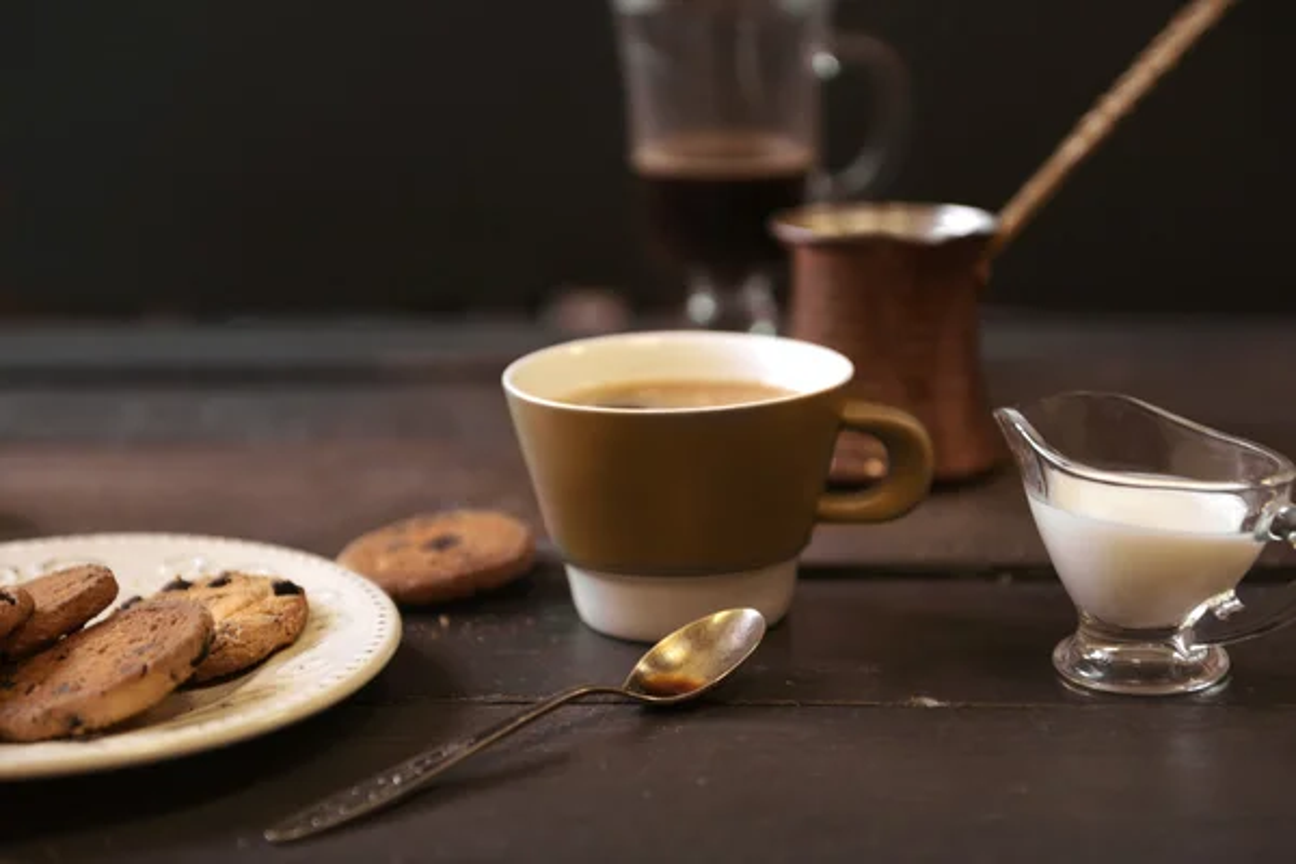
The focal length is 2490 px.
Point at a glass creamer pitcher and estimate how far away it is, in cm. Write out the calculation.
Location: (1150, 536)
Edges: (1089, 394), (1210, 685)
Size in pixels = √((1210 - 1089)² + (685 - 394)²) = 315 px
Real size ≈ 7.2 cm
Distance from the camera = focal length × real size / size in pixels = 2490 × 7.2 / 315 = 56.9 cm
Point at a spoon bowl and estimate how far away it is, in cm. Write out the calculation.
Location: (696, 657)
Edges: (627, 694), (763, 618)
Size in pixels = √((763 - 627)² + (694 - 618)²) = 156 px
Real size ≈ 3.6 cm
Distance from the camera = focal length × real size / size in pixels = 2490 × 3.6 / 156 = 57.5 cm
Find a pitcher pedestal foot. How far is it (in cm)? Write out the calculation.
Location: (1139, 666)
Edges: (1055, 659), (1227, 672)
Size in pixels = √((1227 - 1055)² + (672 - 659)²) = 172 px
Real size ≈ 4.0 cm
Distance from the camera = focal length × real size / size in pixels = 2490 × 4.0 / 172 = 57.9 cm
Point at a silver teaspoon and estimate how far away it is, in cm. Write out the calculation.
Location: (646, 683)
Edges: (266, 839), (763, 627)
Size in pixels = √((763 - 266)² + (839 - 627)²) = 540 px
Real size ≈ 12.3 cm
Distance from the camera = focal length × real size / size in pixels = 2490 × 12.3 / 540 = 56.7 cm
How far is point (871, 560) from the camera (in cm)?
66.3
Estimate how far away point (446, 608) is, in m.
0.631
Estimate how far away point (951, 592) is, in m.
0.639
